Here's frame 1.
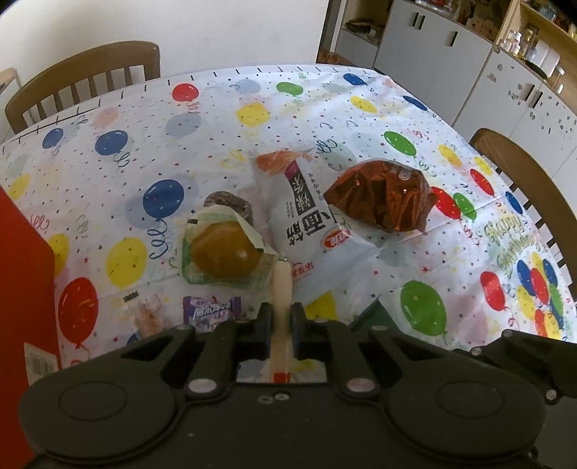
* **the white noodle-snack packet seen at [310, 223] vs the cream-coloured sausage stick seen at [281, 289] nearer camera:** The cream-coloured sausage stick
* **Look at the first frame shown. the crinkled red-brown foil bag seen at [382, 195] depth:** 20cm
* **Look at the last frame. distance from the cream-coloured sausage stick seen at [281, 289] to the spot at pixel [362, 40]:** 275cm
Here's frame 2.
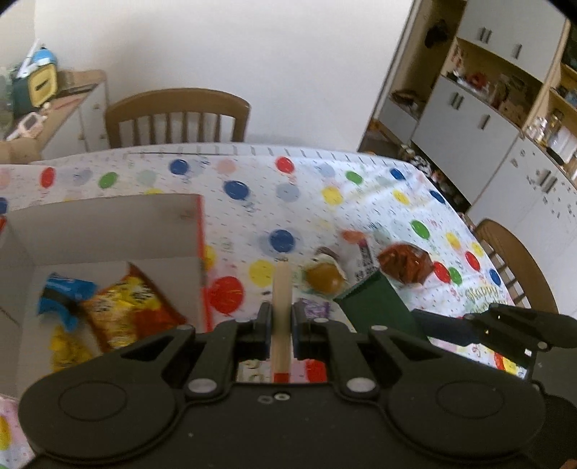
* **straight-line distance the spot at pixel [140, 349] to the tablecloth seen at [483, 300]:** 55cm
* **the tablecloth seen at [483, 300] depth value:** 40cm
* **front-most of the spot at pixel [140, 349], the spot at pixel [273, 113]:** The spot at pixel [140, 349]
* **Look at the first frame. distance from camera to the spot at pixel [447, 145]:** 34cm
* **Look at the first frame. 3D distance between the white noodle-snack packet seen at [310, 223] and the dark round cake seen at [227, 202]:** 6cm
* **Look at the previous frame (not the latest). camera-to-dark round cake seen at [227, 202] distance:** 18cm
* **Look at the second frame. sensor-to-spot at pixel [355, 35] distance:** 87cm
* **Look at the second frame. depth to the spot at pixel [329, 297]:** 35cm
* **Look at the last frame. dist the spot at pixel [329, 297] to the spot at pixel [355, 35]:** 114cm
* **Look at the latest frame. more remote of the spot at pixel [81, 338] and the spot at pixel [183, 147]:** The spot at pixel [183, 147]
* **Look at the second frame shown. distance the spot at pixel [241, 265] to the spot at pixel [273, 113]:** 99cm
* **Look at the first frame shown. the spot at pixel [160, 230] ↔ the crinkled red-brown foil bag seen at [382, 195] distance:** 18cm
